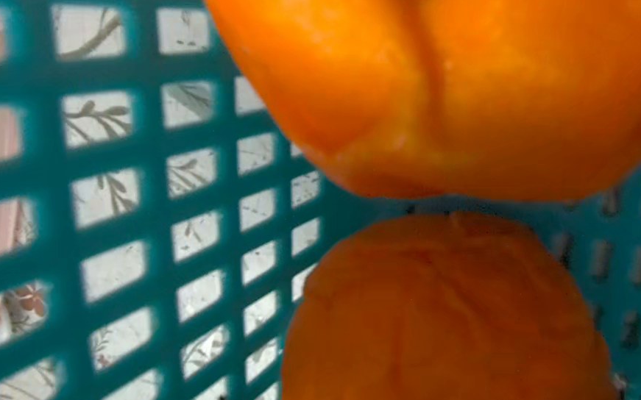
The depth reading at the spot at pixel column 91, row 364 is 9.0 cm.
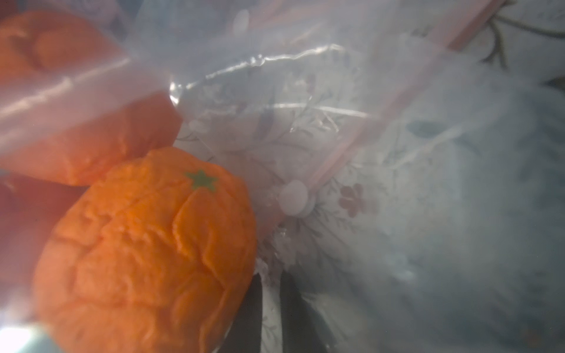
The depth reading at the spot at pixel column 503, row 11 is 7.1 cm.
